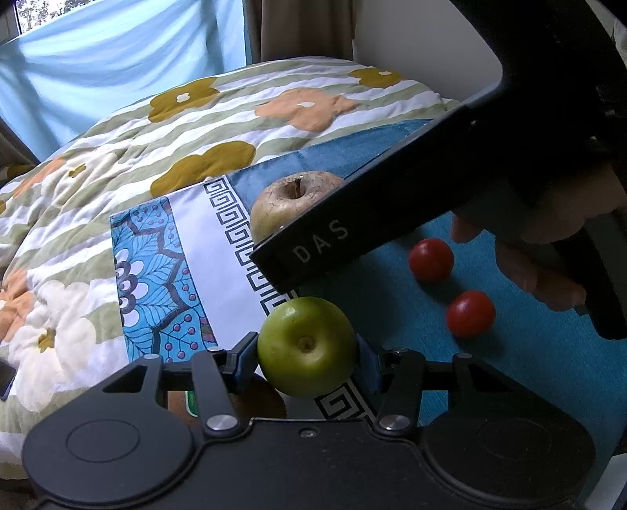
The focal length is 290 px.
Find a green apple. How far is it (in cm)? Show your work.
Pixel: (305, 344)
Opposite edges: (257, 347), (357, 347)
Size in the image = 357 - 257 = 100 px
Real size ≈ 4.4 cm
Distance = focal length · real size / size in the image = 290 · 4.4 / 100 = 12.8 cm
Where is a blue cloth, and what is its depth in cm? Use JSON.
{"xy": [162, 53], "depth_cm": 94.2}
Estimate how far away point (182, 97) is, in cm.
83.0
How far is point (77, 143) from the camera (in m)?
0.708
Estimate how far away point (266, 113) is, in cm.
71.7
